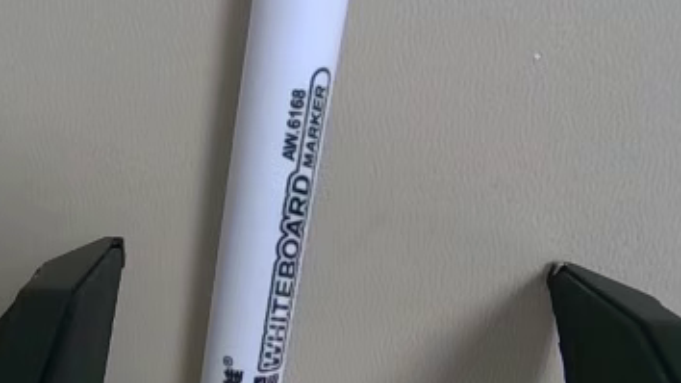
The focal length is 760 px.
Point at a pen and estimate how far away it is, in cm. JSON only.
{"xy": [272, 237], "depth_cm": 12.1}
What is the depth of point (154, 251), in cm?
13.5
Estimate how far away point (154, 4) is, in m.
0.125
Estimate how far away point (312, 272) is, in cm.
13.3
